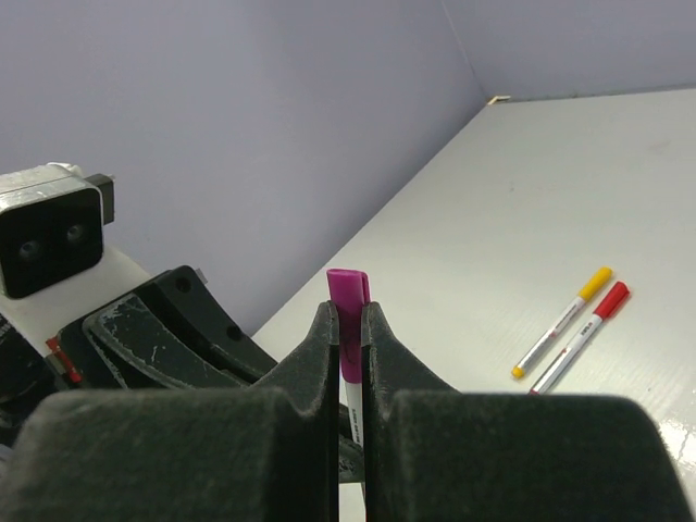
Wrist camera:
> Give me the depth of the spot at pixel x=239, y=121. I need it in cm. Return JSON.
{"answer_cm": 65.4}
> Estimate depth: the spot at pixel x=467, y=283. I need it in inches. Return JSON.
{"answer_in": 20.5}
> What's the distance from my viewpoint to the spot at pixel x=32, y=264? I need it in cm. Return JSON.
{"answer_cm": 16.0}
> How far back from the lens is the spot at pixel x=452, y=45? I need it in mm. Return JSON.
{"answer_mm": 803}
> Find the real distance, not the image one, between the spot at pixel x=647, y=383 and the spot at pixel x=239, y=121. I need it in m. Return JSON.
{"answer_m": 0.608}
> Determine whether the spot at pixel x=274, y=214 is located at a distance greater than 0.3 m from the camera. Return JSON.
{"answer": true}
